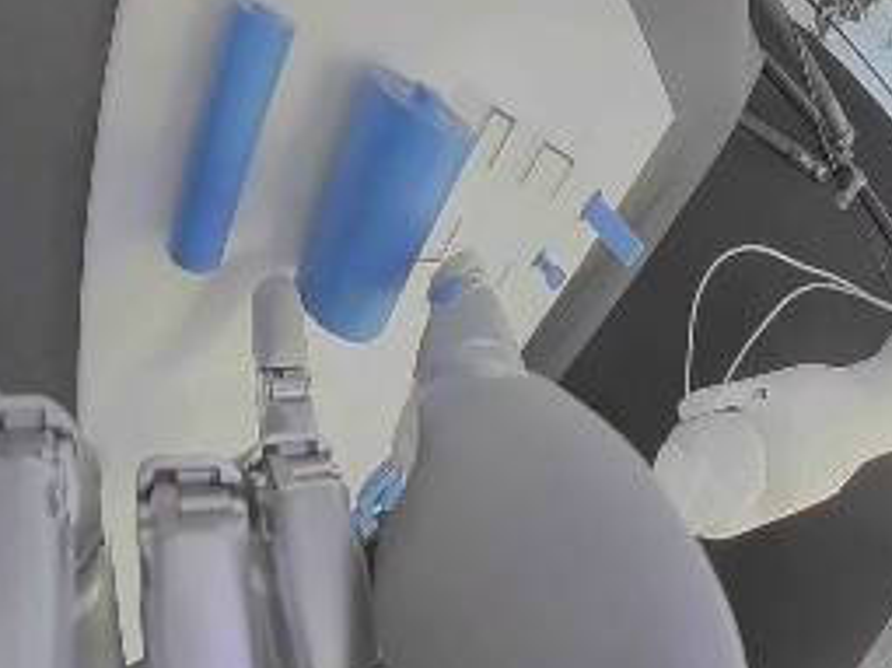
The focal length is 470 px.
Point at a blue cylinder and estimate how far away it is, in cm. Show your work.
Position in the image: (257, 40)
Opposite edges: (191, 271), (265, 5)
Size in the image = √((265 - 191)² + (271 - 5)²) = 276 px
Physical size ≈ 5.1 cm
Depth = focal length × physical size / size in the image = 470 × 5.1 / 276 = 8.7 cm
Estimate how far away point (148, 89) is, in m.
0.08
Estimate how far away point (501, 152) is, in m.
0.17
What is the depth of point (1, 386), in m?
0.10
